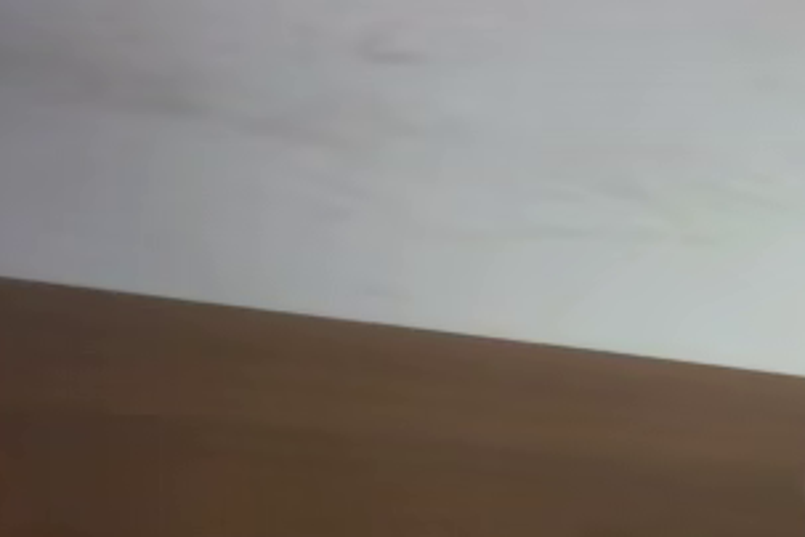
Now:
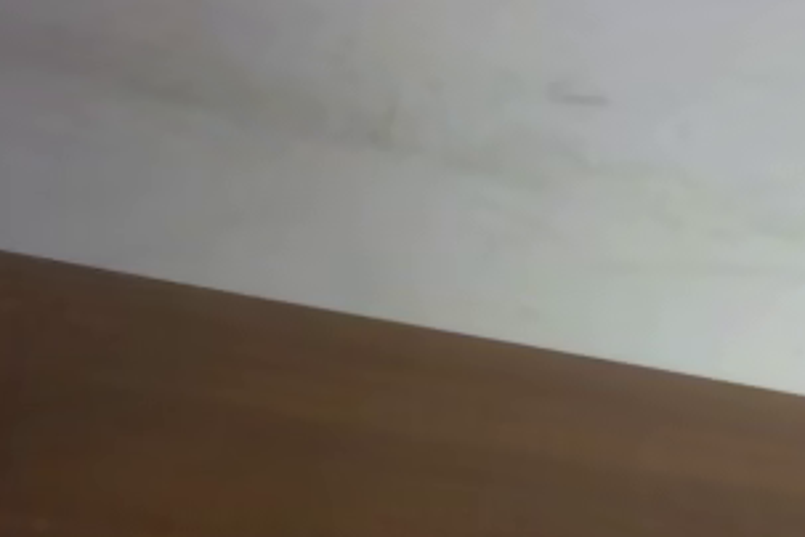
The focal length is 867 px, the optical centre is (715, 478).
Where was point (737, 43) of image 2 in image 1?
out of view
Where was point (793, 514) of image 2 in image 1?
[638, 478]
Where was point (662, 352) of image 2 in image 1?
[502, 323]
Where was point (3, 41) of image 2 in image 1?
out of view
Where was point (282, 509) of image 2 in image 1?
[73, 514]
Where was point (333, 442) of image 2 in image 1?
[133, 439]
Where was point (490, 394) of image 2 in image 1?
[314, 377]
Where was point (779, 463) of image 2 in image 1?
[625, 428]
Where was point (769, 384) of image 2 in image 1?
[615, 349]
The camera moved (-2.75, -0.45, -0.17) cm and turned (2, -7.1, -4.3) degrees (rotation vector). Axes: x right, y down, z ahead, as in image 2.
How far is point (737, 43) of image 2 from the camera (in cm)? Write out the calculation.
In image 1: out of view, so can't triangulate
Depth by eye ≈ 52.9 cm
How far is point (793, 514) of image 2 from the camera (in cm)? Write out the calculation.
In image 1: (638, 478)
Lens distortion: small
Without the rotation = (638, 478) rotated by (-2, 7.1, 4.3) degrees = (745, 507)
Disparity in x = 745 − 793 = -48 px
Pixels from centre = 745 − 715 = 30 px
Depth = (focal length × move right − pixels from centre × move ahead) ÷ disparity = (867 × (-2.75) − 30 × (-0.17)) ÷ (-48) = (-2384.25 − (-5.1)) ÷ (-48) = -2379.15 ÷ (-48) = 49.6 cm
